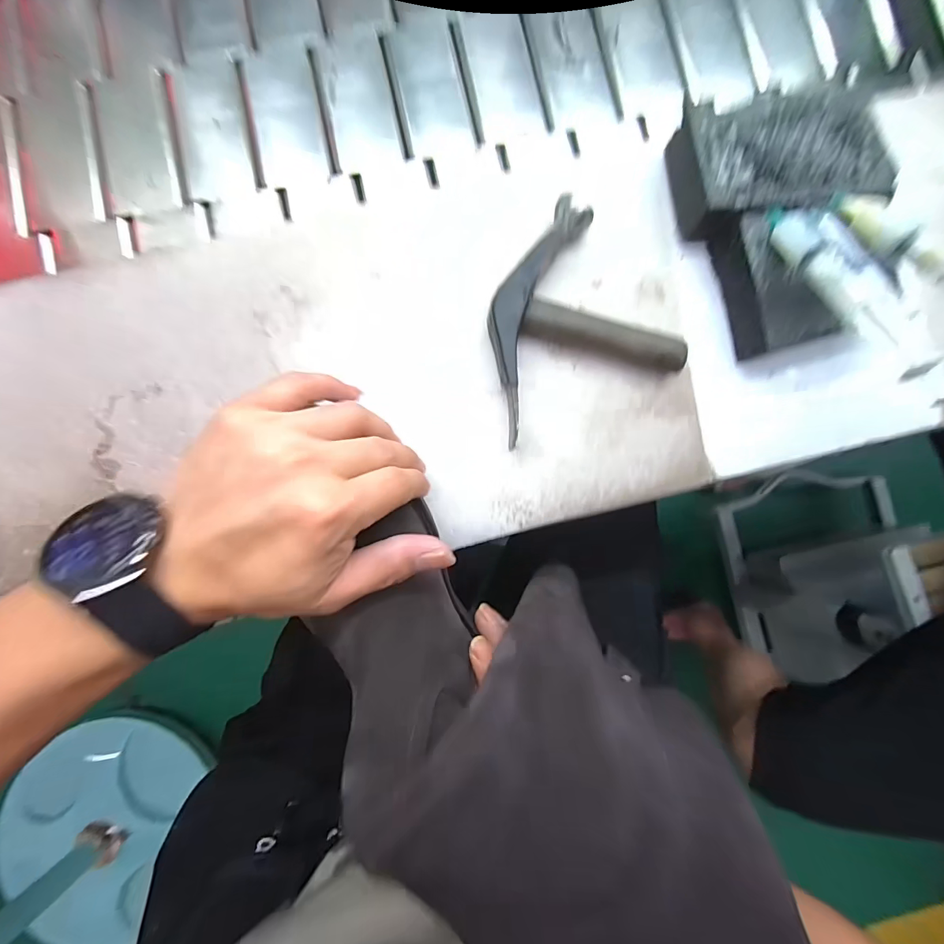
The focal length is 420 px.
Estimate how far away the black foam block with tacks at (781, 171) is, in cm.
28.9
